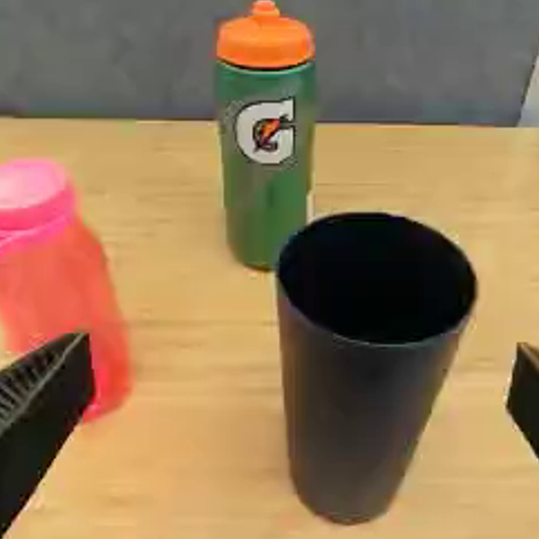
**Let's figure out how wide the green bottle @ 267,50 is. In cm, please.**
7.3 cm.

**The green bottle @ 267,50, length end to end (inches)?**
8.7 in.

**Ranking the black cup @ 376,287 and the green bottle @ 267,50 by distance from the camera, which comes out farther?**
The green bottle.

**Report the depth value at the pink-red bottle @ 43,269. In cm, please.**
28.4 cm.

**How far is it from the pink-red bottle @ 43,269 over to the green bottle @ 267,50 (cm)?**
20.2 cm.

